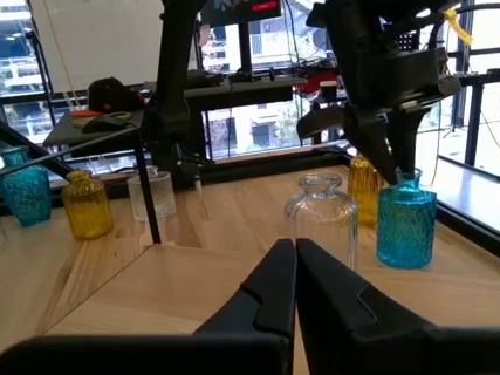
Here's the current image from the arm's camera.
How far off is the amber vase at [86, 200] from the small vase at [24, 184]? [inches] 5.5 inches
Tell me how long the amber vase at [86, 200] is, end to end. [inches] 4.0 inches
